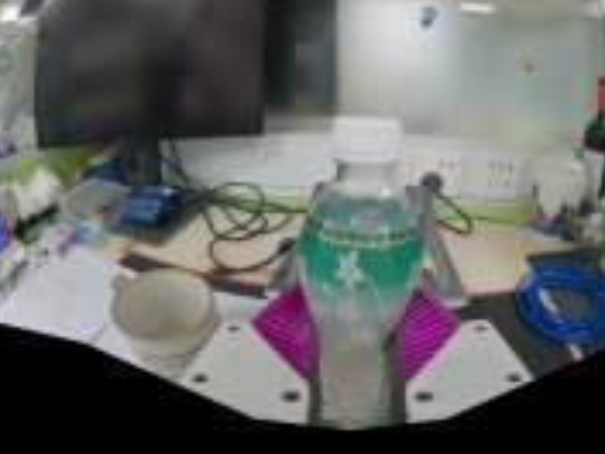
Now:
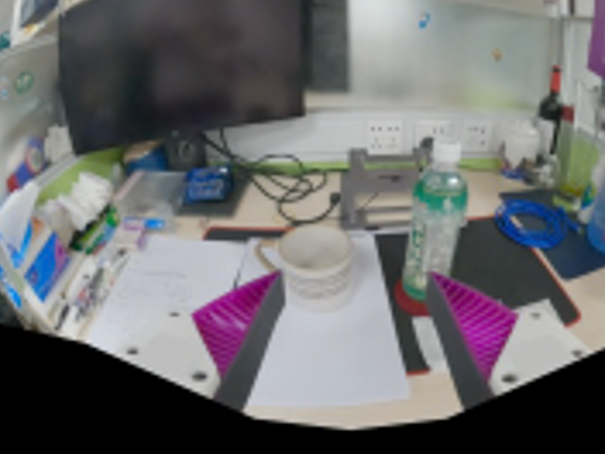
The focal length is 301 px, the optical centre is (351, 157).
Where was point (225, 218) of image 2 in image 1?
[151, 246]
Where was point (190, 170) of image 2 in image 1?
[140, 186]
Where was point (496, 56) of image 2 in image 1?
[527, 67]
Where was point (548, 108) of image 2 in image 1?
[596, 134]
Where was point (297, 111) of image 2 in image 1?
[256, 127]
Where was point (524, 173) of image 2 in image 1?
[563, 226]
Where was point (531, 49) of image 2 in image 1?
[570, 60]
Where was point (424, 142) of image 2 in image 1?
[425, 179]
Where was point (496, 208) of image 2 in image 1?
[520, 278]
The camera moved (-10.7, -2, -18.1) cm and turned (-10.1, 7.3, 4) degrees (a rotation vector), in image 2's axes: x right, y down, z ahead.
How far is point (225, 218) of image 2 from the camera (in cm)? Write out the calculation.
Match in image 1: (151, 246)
Lens distortion: too large to triangulate
Estimated depth ~ 54.1 cm
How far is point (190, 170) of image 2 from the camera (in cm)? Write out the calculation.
Match in image 1: (140, 186)
Lens distortion: too large to triangulate
Estimated depth ~ 62.7 cm
